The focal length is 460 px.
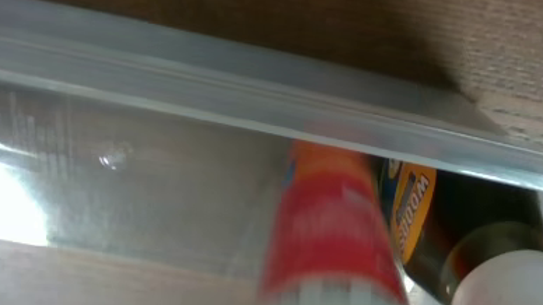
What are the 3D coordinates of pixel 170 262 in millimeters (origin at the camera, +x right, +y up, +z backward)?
(-49, -55, -229)

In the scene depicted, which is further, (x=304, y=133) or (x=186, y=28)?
(x=186, y=28)

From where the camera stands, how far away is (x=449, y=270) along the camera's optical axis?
0.327ft

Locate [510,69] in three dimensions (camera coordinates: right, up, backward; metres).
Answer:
(0.094, 0.033, -0.172)

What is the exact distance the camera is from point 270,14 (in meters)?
0.18

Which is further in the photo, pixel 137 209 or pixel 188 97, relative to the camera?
pixel 137 209

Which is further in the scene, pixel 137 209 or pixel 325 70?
pixel 137 209

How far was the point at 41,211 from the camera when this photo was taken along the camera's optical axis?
0.742ft

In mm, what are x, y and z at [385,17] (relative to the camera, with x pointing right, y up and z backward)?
(44, 51, -172)

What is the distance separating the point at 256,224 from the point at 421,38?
10.9 centimetres

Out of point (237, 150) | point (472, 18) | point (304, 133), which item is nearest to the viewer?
point (304, 133)

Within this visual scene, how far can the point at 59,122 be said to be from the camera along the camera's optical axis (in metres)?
0.21

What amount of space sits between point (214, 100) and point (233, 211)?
0.13 meters

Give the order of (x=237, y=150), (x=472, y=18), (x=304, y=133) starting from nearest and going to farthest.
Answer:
(x=304, y=133) → (x=472, y=18) → (x=237, y=150)

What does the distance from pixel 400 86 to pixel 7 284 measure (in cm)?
22.2

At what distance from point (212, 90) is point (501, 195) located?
2.75 inches

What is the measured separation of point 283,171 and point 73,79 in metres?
0.12

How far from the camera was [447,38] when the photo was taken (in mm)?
171

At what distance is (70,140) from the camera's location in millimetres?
209

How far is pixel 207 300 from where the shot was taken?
23.6 cm

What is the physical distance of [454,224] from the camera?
0.341ft

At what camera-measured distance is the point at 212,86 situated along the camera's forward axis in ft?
0.30

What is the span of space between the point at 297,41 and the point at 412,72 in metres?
0.05
